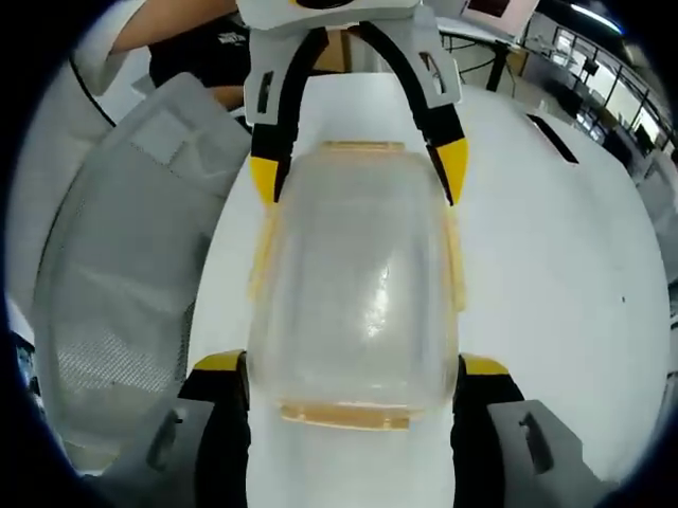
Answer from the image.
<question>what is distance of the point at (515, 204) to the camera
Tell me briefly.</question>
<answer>Close to 20.8cm.</answer>
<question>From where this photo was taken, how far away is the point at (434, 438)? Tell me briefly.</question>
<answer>12.7cm.</answer>
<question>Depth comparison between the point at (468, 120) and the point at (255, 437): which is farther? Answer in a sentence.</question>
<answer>The point at (468, 120) is deeper.</answer>
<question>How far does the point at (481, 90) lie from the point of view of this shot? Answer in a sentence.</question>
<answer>I'd say 34.3cm.</answer>
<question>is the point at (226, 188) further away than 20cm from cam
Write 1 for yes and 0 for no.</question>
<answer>1</answer>
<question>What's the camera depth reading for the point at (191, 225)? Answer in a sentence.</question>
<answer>I'd estimate 21.8cm.</answer>
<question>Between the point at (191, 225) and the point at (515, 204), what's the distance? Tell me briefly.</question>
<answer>Best guess: 38.8cm.</answer>
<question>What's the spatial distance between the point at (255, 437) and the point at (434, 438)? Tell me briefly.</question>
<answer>roughly 15.1cm</answer>
